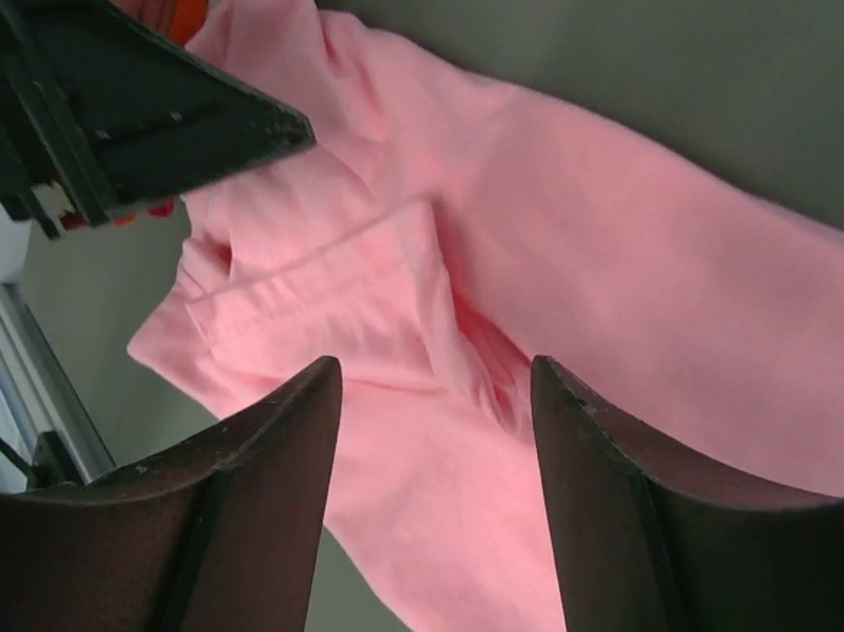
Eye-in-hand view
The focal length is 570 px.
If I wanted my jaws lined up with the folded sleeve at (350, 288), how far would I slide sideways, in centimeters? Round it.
4 cm to the left
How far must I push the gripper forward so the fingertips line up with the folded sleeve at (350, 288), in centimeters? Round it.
approx. 7 cm
